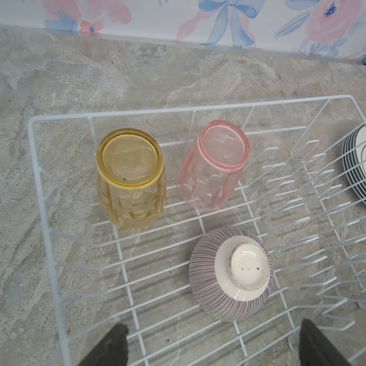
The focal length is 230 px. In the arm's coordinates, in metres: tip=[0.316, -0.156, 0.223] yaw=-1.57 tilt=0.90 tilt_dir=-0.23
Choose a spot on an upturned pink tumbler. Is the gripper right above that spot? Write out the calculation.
Upturned pink tumbler: pixel (212, 163)
Spot straight below the gripper: (158, 318)
Error right in the picture ≈ 0.035 m
Error up in the picture ≈ 0.146 m
Picture right, in the arm's axes = (cos(yaw), sin(yaw)) = (cos(-1.57), sin(-1.57)) = (0.001, -1.000)
Picture up, in the arm's axes = (-sin(yaw), cos(yaw)) = (1.000, 0.001)
Move = error right × picture right + error up × picture up = 0.035 × (0.001, -1.000) + 0.146 × (1.000, 0.001) = (0.146, -0.035) m
Goal = tip + move = (0.316, -0.156) + (0.146, -0.035) = (0.462, -0.191) m
Length of the move = √(0.146² + (-0.035)²) = 0.150 m
Lined up (within 0.02 m)? 0.150 ≥ 0.02, so no
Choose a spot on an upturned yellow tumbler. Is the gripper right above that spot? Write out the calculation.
Upturned yellow tumbler: pixel (131, 177)
Spot straight below the gripper: (158, 318)
Error right in the picture ≈ -0.046 m
Error up in the picture ≈ 0.115 m
Picture right, in the arm's axes = (cos(yaw), sin(yaw)) = (cos(-1.57), sin(-1.57)) = (0.001, -1.000)
Picture up, in the arm's axes = (-sin(yaw), cos(yaw)) = (1.000, 0.001)
Move = error right × picture right + error up × picture up = -0.046 × (0.001, -1.000) + 0.115 × (1.000, 0.001) = (0.115, 0.046) m
Goal = tip + move = (0.316, -0.156) + (0.115, 0.046) = (0.431, -0.110) m
Length of the move = √(0.115² + 0.046²) = 0.124 m
Lined up (within 0.02 m)? 0.124 ≥ 0.02, so no
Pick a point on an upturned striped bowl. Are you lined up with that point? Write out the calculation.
Upturned striped bowl: pixel (231, 275)
Spot straight below the gripper: (158, 318)
Error right in the picture ≈ 0.066 m
Error up in the picture ≈ 0.040 m
Picture right, in the arm's axes = (cos(yaw), sin(yaw)) = (cos(-1.57), sin(-1.57)) = (0.001, -1.000)
Picture up, in the arm's axes = (-sin(yaw), cos(yaw)) = (1.000, 0.001)
Move = error right × picture right + error up × picture up = 0.066 × (0.001, -1.000) + 0.040 × (1.000, 0.001) = (0.040, -0.066) m
Goal = tip + move = (0.316, -0.156) + (0.040, -0.066) = (0.356, -0.222) m
Length of the move = √(0.040² + (-0.066)²) = 0.077 m
Lined up (within 0.02 m)? 0.077 ≥ 0.02, so no
